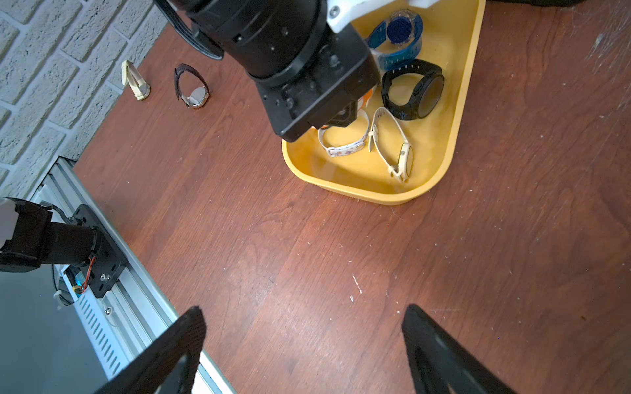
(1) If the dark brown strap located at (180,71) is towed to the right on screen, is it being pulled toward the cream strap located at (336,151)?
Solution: yes
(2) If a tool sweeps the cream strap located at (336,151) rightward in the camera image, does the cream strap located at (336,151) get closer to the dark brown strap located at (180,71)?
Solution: no
